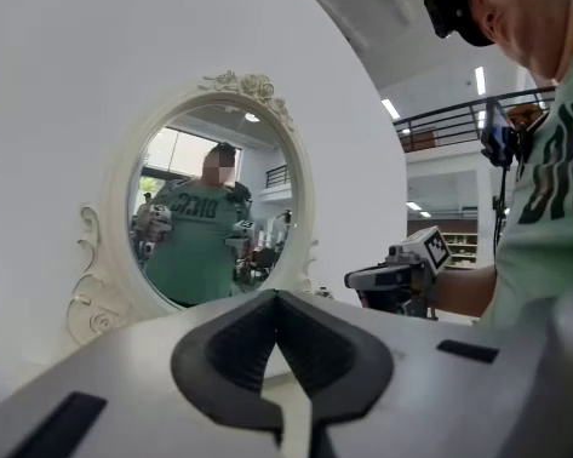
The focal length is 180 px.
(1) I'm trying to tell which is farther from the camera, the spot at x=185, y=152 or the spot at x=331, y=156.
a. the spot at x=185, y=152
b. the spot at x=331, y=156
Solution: b. the spot at x=331, y=156
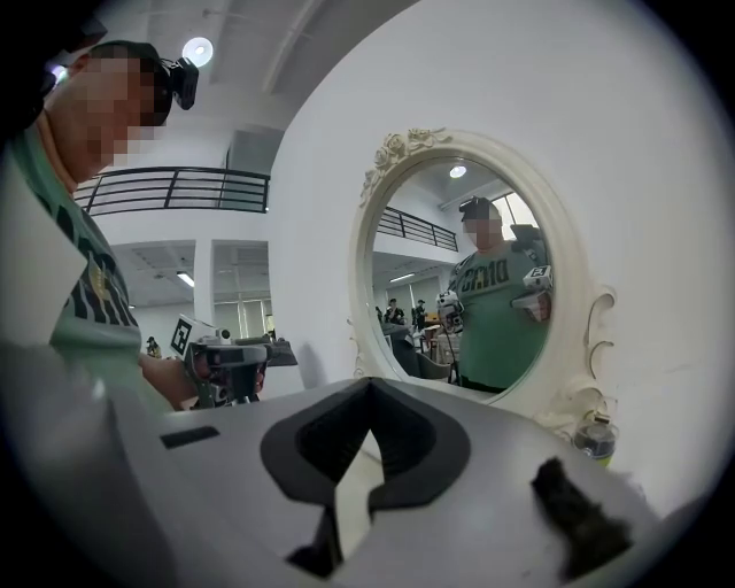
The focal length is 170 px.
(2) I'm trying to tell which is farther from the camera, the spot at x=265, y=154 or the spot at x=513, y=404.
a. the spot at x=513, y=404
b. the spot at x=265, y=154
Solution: b. the spot at x=265, y=154
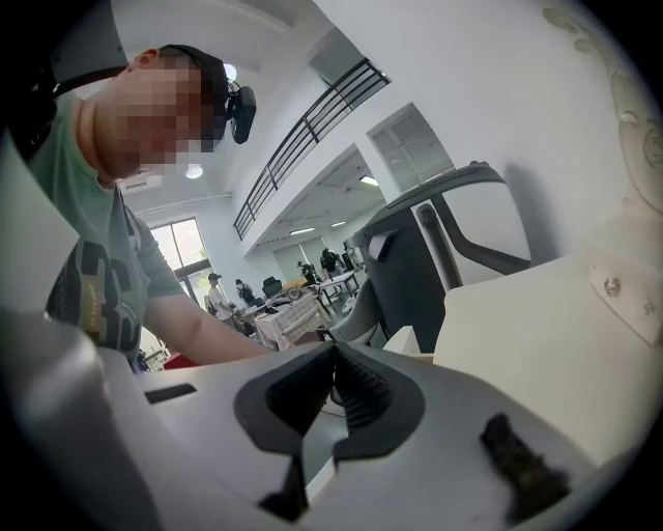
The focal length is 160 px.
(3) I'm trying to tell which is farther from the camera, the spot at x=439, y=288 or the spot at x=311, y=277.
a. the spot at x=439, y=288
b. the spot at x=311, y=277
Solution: b. the spot at x=311, y=277
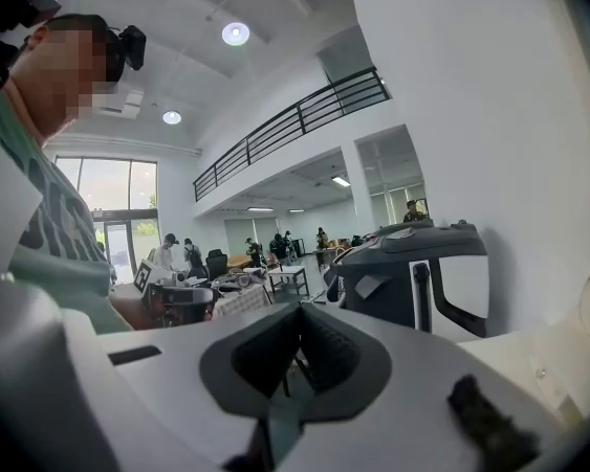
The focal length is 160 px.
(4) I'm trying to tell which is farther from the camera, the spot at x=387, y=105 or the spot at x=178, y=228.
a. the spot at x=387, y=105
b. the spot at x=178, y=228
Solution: b. the spot at x=178, y=228
